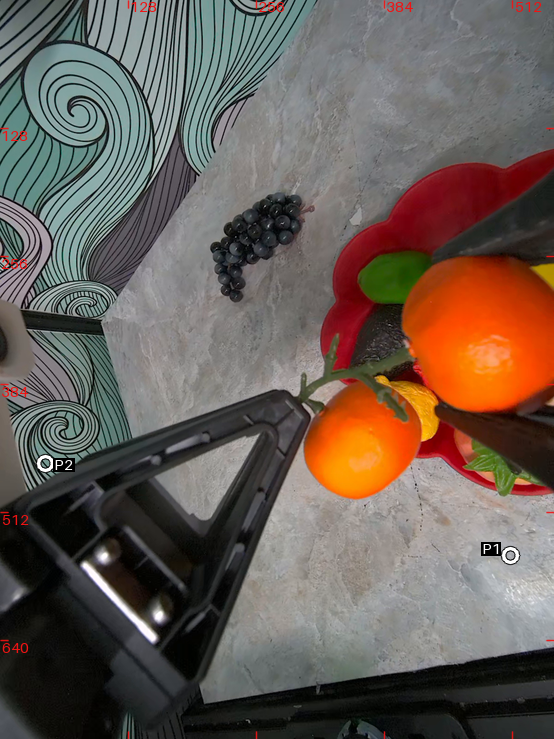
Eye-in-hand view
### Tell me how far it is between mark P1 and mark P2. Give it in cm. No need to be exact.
distance from mark P1 to mark P2 is roughly 64 cm

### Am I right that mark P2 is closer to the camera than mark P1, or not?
No.

